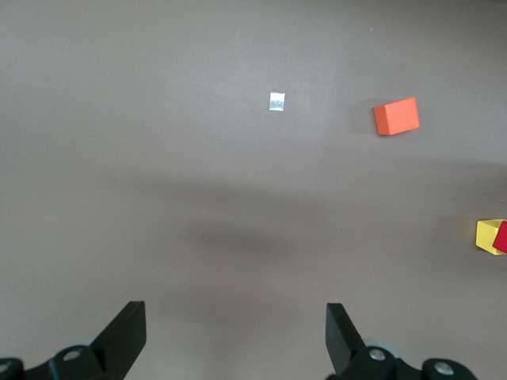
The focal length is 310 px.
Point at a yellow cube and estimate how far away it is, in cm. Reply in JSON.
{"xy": [486, 227], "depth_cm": 55.4}
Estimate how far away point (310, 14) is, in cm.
50.5
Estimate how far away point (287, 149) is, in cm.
54.7
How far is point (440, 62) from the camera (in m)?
0.521
